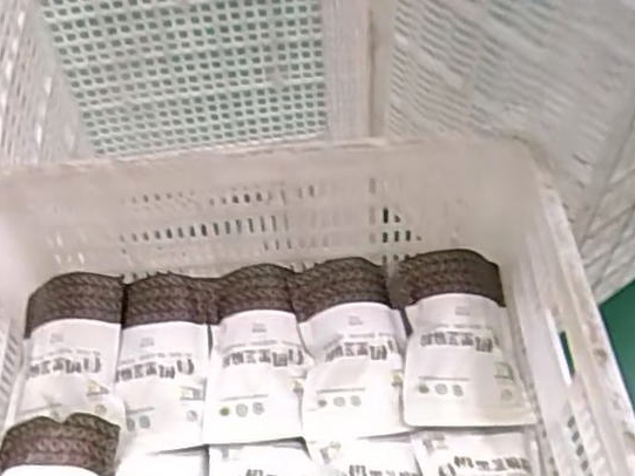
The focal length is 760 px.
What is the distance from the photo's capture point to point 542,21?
2.503 feet

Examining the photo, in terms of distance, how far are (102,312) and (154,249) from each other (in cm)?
9.6

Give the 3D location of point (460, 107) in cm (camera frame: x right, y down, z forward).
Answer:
(17.2, -15.7, 91.4)

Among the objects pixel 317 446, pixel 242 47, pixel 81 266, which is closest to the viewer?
pixel 317 446

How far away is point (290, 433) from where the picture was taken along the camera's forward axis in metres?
0.80

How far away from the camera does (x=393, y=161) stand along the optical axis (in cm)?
84.1

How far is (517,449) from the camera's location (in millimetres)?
774

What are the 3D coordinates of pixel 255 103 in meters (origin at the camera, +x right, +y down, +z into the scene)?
(-0.103, -0.222, 1.257)

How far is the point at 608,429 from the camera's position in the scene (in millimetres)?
598

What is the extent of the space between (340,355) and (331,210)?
0.17 metres

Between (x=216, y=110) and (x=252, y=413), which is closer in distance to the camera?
(x=252, y=413)

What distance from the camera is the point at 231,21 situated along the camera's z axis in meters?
1.12

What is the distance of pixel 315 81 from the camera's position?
1.23m

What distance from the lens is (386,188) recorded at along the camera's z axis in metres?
0.87

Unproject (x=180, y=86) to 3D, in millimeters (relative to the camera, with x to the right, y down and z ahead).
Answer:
(-217, -240, 1204)

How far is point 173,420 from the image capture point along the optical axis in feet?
2.70

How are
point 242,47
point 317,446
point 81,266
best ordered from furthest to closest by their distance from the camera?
point 242,47 → point 81,266 → point 317,446

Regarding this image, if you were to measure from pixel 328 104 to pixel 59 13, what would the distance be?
17.46 inches

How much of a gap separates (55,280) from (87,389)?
143mm

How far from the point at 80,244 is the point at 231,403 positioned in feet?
0.82

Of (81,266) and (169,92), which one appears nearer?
(81,266)

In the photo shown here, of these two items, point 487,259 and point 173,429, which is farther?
point 487,259

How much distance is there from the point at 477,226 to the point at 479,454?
0.890 feet
